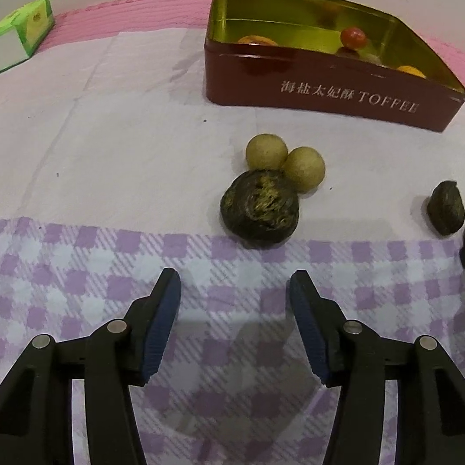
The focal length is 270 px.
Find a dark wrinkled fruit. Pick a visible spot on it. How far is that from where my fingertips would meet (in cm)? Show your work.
Where the fingertips would meet: at (233, 275), depth ≈ 13.1 cm
Dark wrinkled fruit: at (259, 208), depth ≈ 12.0 cm
Ahead = object depth − fingertip depth = 12.0 − 13.1 = -1.1 cm
Right of the fingertips ≈ 1.2 cm
Down from the fingertips ≈ -3.3 cm
Straight-line distance = √(ahead² + right² + down²) = √((-1.1)² + 1.2² + (-3.3)²) = 3.7 cm
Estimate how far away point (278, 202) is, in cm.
12.4
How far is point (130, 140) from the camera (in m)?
0.168
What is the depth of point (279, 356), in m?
0.110
